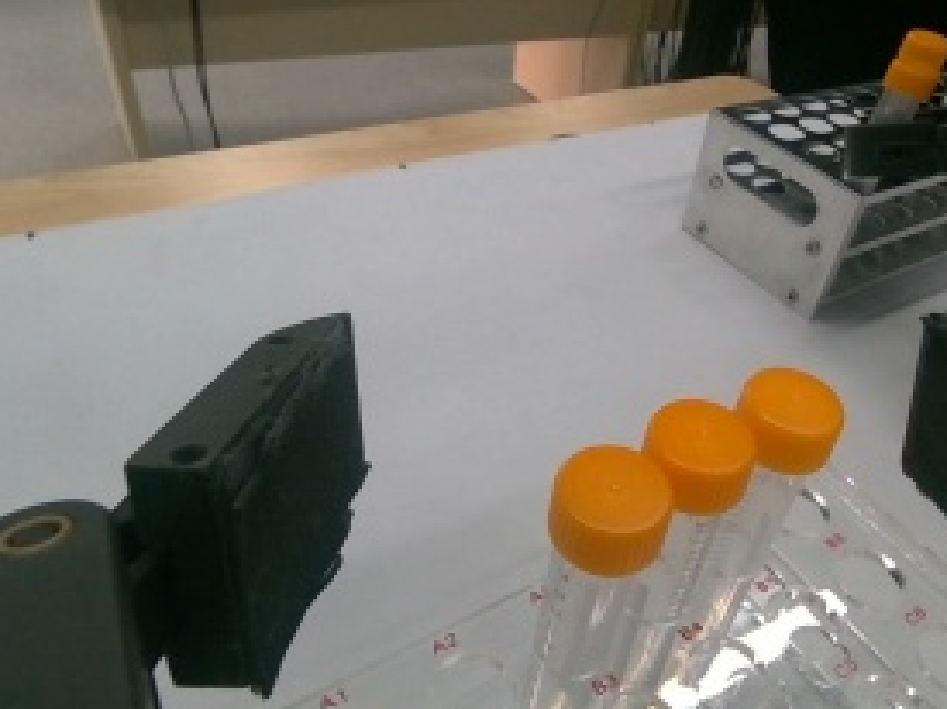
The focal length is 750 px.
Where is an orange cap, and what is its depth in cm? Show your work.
Position in the image: (611, 507)
Endpoints: (598, 571), (622, 450)
Size in the image = sqrt((622 - 598)**2 + (571 - 450)**2) = 123 px
Actual size ~ 2.1 cm
Distance = focal length * actual size / size in the image = 750 * 2.1 / 123 = 12.8 cm
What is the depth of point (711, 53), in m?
1.55
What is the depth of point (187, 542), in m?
0.07
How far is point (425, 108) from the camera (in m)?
2.20
